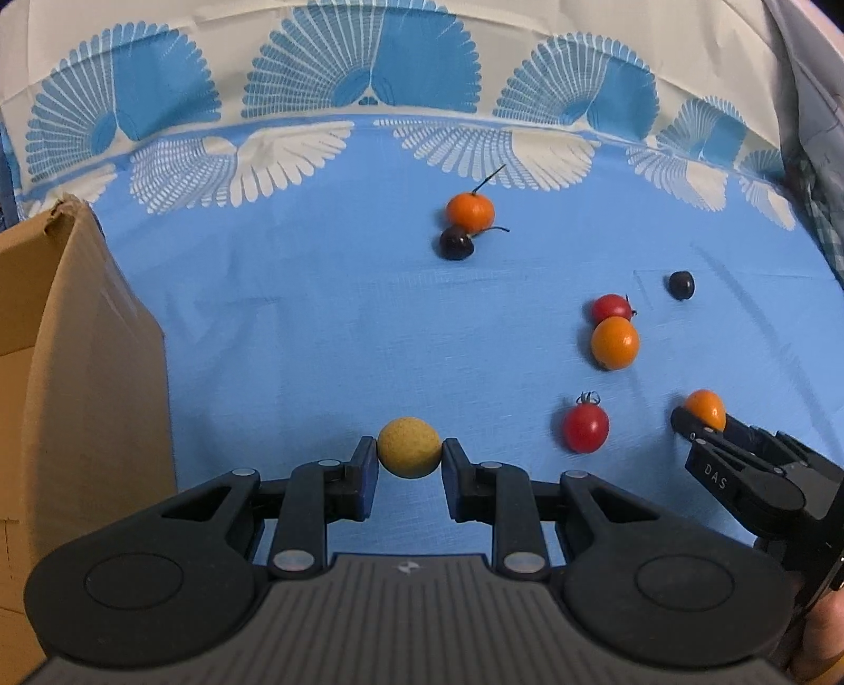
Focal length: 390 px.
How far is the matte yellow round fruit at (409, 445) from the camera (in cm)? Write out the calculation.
Real size ≈ 2.3 cm
Edges: (409, 417), (409, 478)
Apparent size = 478 - 417 = 61 px
Distance from the camera = focal length · real size / apparent size = 390 · 2.3 / 61 = 14.7 cm
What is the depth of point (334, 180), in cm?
33.0
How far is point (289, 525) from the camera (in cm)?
7.1
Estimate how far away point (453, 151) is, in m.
0.375
